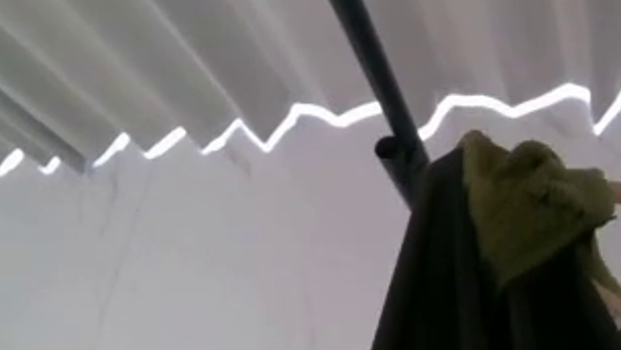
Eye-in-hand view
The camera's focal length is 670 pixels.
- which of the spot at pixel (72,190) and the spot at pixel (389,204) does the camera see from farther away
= spot at pixel (72,190)
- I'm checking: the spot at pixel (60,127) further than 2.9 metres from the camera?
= nope
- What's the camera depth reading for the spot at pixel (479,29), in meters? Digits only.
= 1.30
